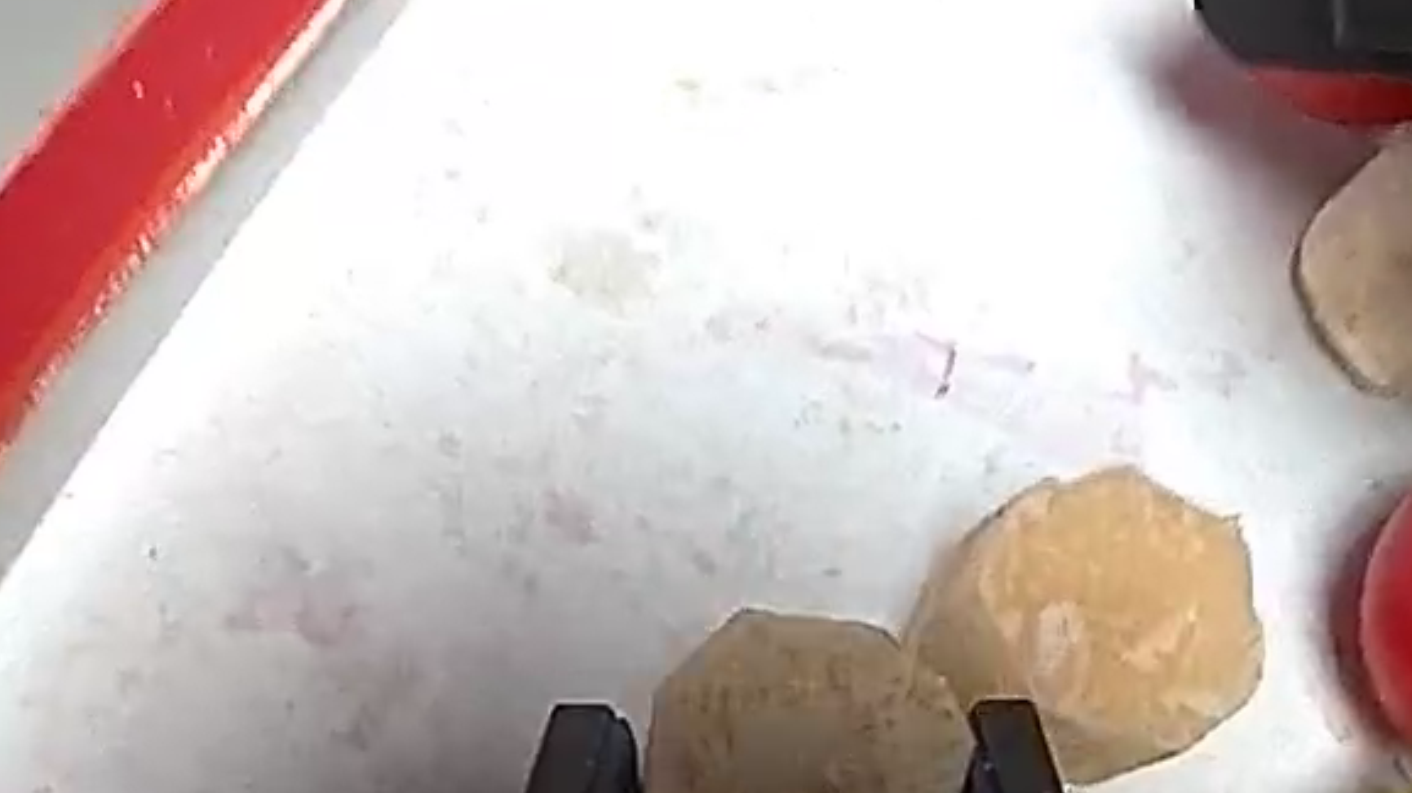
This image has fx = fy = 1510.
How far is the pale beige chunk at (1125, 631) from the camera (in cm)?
13.6
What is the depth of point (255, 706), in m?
0.129
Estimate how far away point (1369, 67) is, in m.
0.145
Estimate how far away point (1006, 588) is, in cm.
12.9
